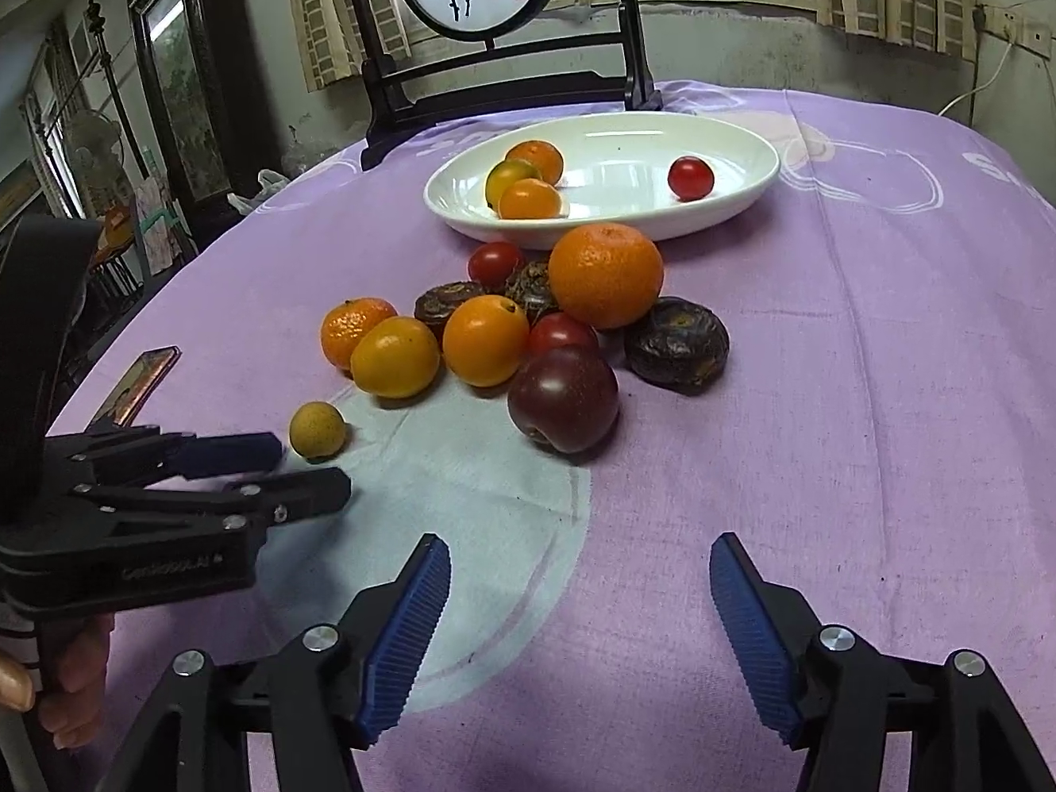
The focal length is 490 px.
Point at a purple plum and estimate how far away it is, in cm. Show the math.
Position in the image: (564, 398)
Edges: (547, 347), (580, 455)
Size in pixels = √((580 − 547)² + (455 − 347)²) = 113 px
Real size ≈ 4.0 cm
Distance from the camera = focal length × real size ÷ size in pixels = 490 × 4.0 ÷ 113 = 17.3 cm
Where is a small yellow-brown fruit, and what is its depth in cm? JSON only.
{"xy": [317, 430], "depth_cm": 19.0}
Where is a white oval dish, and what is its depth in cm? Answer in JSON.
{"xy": [738, 194], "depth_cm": 23.8}
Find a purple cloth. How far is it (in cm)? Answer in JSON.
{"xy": [897, 393], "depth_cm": 17.6}
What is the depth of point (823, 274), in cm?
23.6
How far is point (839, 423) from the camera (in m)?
0.172
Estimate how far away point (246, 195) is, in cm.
117.8
